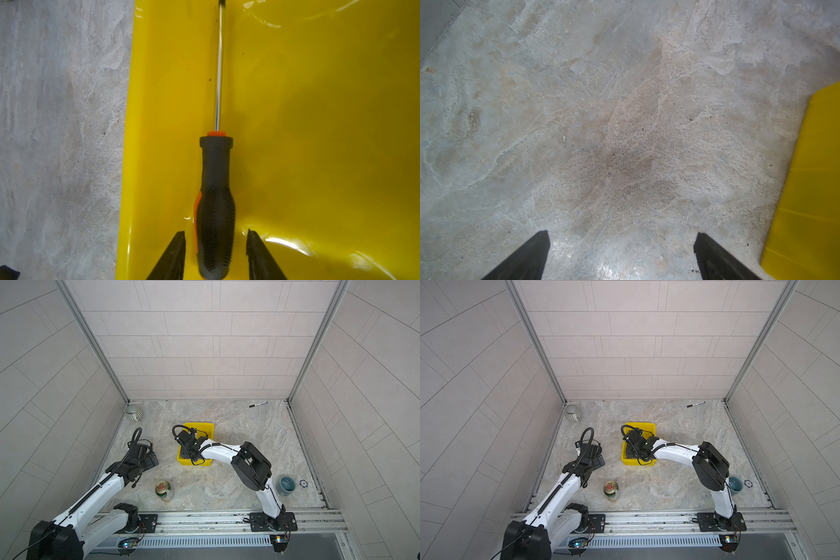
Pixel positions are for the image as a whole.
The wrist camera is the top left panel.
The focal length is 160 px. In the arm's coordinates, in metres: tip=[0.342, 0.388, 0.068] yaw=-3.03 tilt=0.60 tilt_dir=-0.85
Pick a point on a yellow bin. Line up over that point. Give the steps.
Yellow bin: at (339, 121)
Going straight down, the gripper lands at: (218, 233)
Error right in the picture ≈ 0.073 m
Error up in the picture ≈ 0.066 m
Picture right, in the arm's axes = (cos(yaw), sin(yaw)) = (cos(-3.03), sin(-3.03)) = (-0.994, -0.111)
Picture up, in the arm's axes = (-sin(yaw), cos(yaw)) = (0.111, -0.994)
Move = error right × picture right + error up × picture up = 0.073 × (-0.994, -0.111) + 0.066 × (0.111, -0.994) = (-0.065, -0.074) m
Target = tip + move = (0.342, 0.388) + (-0.065, -0.074) = (0.277, 0.314) m
Length of the move = √((-0.065)² + (-0.074)²) = 0.098 m
Already lined up (within 0.02 m)? 0.098 ≥ 0.02, so no
